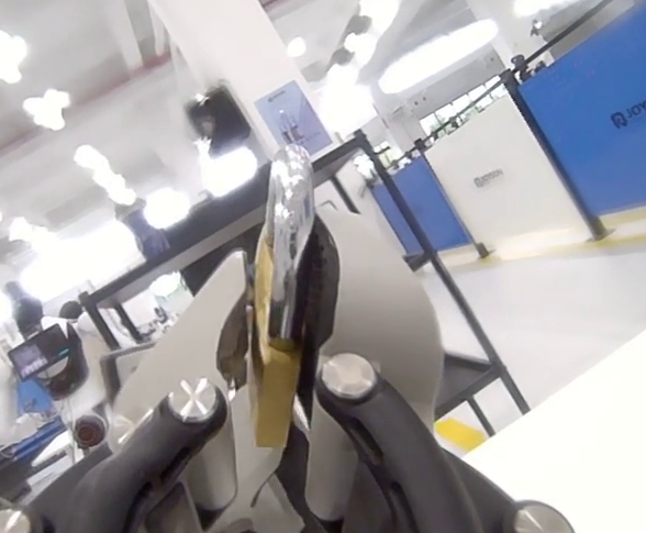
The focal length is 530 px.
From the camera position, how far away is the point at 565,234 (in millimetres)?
3591

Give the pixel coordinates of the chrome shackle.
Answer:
[289, 223]

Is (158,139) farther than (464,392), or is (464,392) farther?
(158,139)

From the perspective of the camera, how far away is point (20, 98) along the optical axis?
469.1 cm

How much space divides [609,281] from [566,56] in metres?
1.190

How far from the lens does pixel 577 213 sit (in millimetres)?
3381

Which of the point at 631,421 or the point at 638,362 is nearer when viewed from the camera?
the point at 631,421

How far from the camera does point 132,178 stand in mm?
6113

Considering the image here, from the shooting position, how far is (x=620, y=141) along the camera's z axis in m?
2.822

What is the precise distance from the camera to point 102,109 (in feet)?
17.595

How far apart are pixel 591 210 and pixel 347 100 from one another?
3.560 metres

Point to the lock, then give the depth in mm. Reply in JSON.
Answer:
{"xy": [274, 378], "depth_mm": 125}

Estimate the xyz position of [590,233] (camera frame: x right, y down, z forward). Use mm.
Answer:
(1646, -202, 3364)

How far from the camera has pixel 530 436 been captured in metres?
0.607

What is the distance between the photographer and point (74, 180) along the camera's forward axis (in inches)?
236.61

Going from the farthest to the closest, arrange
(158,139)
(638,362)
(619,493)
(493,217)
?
(158,139) → (493,217) → (638,362) → (619,493)

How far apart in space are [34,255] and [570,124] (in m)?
5.943

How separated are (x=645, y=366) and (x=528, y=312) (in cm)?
252.6

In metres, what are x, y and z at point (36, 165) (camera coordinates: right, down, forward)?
(-3.165, -1.109, 5.574)
